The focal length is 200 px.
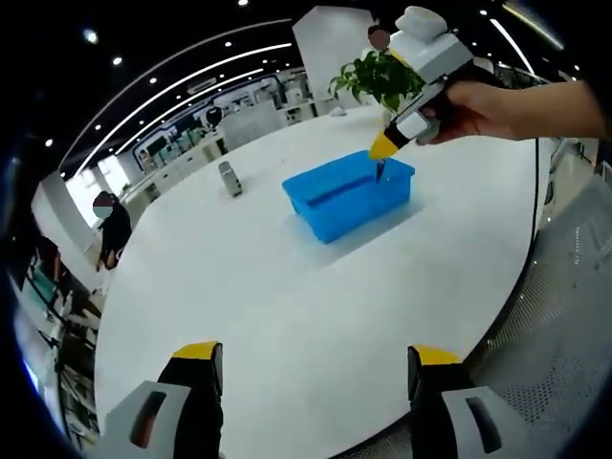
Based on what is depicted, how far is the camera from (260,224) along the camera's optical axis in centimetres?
33.5

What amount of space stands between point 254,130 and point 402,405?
65.60 inches

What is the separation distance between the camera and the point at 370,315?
0.183 m

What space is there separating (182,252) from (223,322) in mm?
223

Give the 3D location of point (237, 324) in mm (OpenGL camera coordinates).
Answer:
(-91, -90, -208)

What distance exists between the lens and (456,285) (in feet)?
0.572

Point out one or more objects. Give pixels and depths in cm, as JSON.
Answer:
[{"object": "leafy plant", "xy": [378, 77], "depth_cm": 47.0}]

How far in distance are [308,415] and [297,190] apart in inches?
11.81

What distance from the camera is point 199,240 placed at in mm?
358

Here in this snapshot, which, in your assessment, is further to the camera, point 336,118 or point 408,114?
point 336,118

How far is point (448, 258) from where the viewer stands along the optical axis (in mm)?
200

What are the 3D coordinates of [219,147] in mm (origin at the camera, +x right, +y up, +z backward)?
(-1366, 1385, -2354)

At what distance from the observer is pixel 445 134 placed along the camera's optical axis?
6.71 inches

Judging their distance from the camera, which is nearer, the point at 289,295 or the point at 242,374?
the point at 242,374

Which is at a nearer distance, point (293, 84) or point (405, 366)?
point (405, 366)

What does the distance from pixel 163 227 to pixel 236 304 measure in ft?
1.518

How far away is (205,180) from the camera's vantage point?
2.168 ft

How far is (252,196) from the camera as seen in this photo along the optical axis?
0.421 meters
